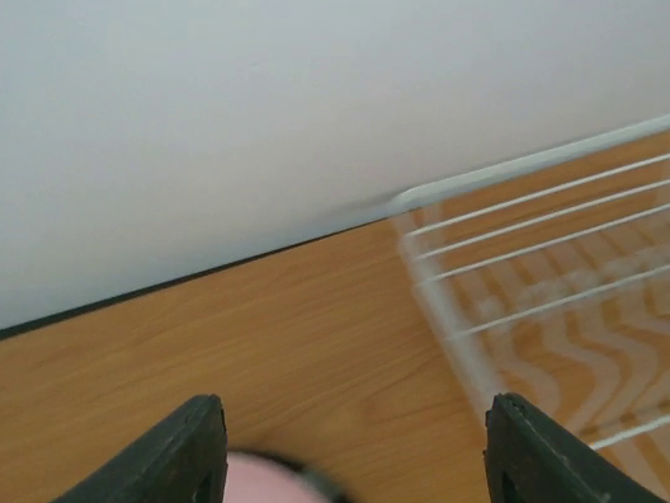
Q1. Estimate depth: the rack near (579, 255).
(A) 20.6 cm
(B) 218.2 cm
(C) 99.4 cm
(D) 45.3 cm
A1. D

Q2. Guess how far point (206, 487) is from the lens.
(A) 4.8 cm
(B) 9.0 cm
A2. B

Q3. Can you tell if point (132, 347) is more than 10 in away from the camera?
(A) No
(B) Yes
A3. B

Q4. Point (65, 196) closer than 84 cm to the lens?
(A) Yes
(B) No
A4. A

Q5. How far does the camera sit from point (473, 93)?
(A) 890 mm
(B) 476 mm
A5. B

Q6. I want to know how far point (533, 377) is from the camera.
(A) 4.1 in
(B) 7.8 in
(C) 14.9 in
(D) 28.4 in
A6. C

